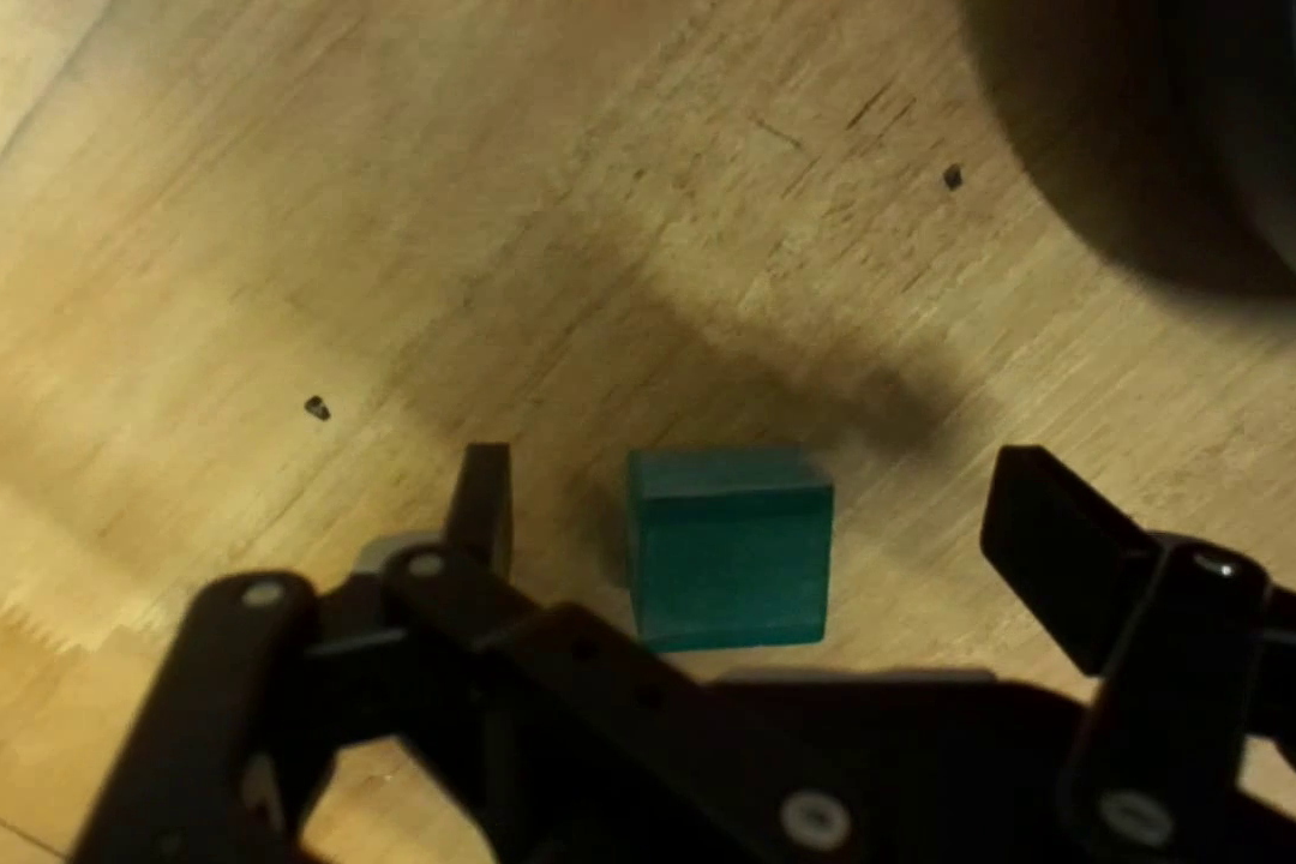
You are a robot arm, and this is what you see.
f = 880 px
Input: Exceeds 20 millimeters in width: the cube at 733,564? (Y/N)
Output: Y
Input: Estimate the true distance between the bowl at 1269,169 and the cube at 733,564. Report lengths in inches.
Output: about 4.4 inches
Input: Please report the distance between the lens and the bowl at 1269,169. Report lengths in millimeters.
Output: about 146 millimeters
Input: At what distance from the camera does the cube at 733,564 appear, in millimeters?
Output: about 174 millimeters
